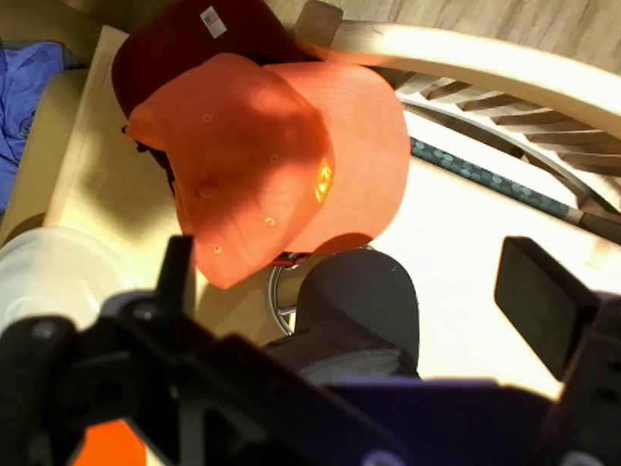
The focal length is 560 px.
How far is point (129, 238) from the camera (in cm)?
61.3
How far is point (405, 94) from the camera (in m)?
0.720
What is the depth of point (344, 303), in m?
0.445
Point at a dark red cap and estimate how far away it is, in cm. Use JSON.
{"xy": [198, 31], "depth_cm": 52.9}
